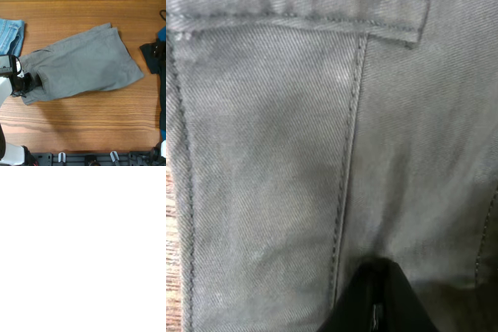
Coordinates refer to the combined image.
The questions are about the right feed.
Q1. How far away from the viewer does the grey fabric at [292, 164] sit in cm? Round it. Use a full sentence.
A1. The camera is separated from the grey fabric at [292, 164] by 9 centimetres.

Q2. Point [349, 217]: more than 22 centimetres from the lens or not? (yes/no)
A2. no

Q3. How far is point [290, 315] from me, looking through this camera in cm? Round it. Use a full sentence.
A3. The depth of point [290, 315] is 10 centimetres.

Q4. I'm trying to figure out how much farther back point [477, 277] is than point [295, 81]. Any idea in cm? Round it. Use a full sentence.
A4. The depth of point [477, 277] exceeds that of point [295, 81] by 2 centimetres.

Q5. So how far is the grey fabric at [292, 164] from point [180, 315] in cm? Round it. Use a full sentence.
A5. As the crow flies, the grey fabric at [292, 164] to point [180, 315] is 5 centimetres.

Q6. Distance, point [290, 315] to point [354, 172] in cm? Round it. Use a full sentence.
A6. The real-world distance between point [290, 315] and point [354, 172] is approximately 5 centimetres.

Q7. Estimate the distance from the camera to point [354, 172]. Answer in cm. Round it. Use a full sentence.
A7. Seen from the camera, point [354, 172] lies at a depth of 9 centimetres.

Q8. For this image, determine the depth of point [180, 315]. Answer in cm. Round it. Use a full sentence.
A8. Point [180, 315] sits 10 centimetres from the camera.

